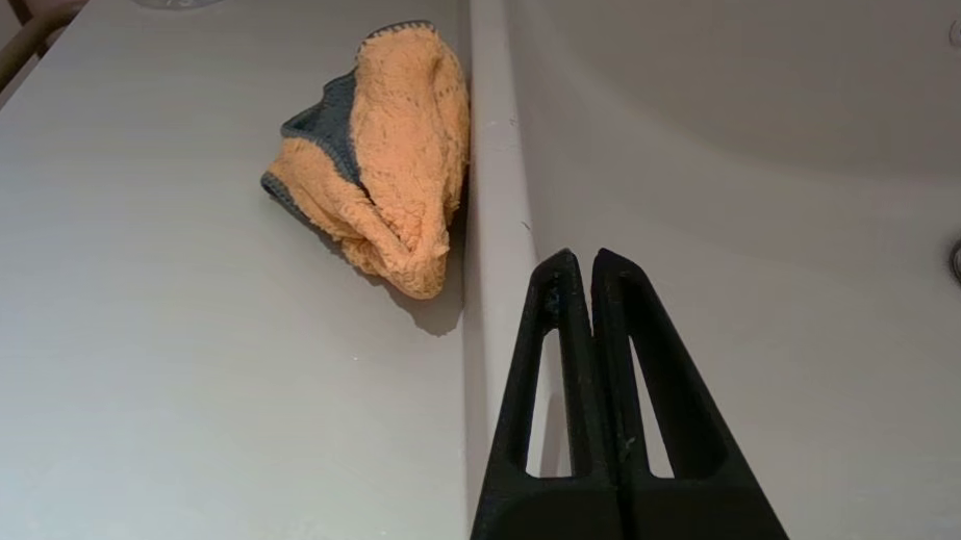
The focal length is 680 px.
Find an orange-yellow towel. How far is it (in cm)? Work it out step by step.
Pixel: (379, 155)
Endpoints: (333, 241), (467, 86)
Apparent span = sqrt((467 - 333)**2 + (241 - 86)**2) = 205 px
True span ~ 7.3 cm
Depth = focal length * true span / apparent span = 680 * 7.3 / 205 = 24.2 cm
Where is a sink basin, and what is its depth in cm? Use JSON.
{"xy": [794, 150], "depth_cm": 38.3}
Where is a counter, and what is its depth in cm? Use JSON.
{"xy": [119, 336], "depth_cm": 24.3}
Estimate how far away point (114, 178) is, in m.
0.30
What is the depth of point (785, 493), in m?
0.24
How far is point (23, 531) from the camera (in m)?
0.19
